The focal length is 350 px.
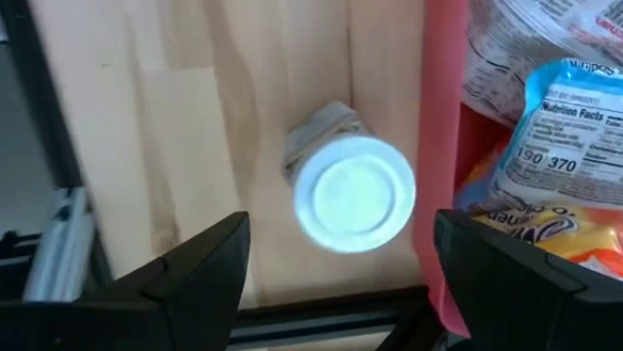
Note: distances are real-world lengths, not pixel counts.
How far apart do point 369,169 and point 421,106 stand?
0.385 feet

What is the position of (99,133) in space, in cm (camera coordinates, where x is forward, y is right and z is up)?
(21.9, -13.3, 2.6)

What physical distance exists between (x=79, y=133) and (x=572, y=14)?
0.889 ft

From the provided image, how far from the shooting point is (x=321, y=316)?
0.246 m

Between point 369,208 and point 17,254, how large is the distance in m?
0.251

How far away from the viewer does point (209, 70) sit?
0.693 feet

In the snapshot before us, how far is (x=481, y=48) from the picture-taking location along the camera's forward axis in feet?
0.547

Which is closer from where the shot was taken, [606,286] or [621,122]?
[606,286]

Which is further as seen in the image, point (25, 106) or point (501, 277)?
point (25, 106)

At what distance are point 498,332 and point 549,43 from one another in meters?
0.140

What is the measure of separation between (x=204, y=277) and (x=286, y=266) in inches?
7.17

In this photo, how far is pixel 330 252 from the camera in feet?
0.813

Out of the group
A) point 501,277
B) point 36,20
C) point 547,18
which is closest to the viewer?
point 501,277

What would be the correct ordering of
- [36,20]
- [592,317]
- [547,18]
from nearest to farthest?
[592,317]
[547,18]
[36,20]

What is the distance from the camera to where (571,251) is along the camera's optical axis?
0.440ft

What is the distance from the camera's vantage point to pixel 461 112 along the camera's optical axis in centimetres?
21.0

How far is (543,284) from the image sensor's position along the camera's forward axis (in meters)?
0.063

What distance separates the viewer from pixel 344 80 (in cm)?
21.6

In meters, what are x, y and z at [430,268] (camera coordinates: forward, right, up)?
(0.202, 0.069, -0.054)

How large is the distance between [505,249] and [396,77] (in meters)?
0.161

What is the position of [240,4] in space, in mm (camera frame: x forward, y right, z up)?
(202, -41, 100)

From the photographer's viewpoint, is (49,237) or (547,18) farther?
(49,237)

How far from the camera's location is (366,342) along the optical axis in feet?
0.830
